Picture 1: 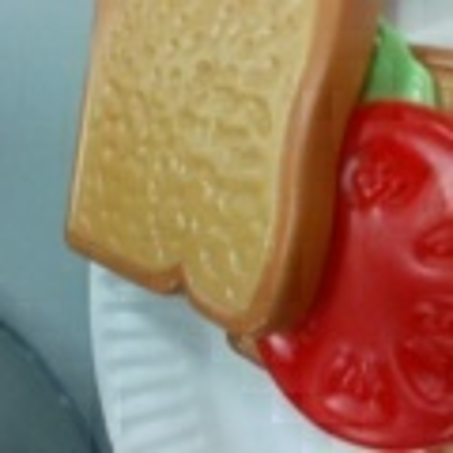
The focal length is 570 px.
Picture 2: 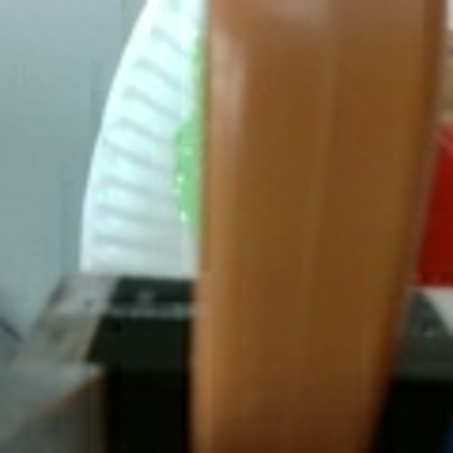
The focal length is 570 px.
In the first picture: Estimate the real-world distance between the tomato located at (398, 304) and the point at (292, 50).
Around 0.053 meters.
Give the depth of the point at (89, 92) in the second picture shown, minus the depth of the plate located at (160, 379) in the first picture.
0.036 meters.
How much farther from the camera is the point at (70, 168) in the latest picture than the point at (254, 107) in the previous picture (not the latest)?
0.106 meters.
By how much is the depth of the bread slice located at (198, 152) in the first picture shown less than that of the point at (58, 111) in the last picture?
0.097 meters.
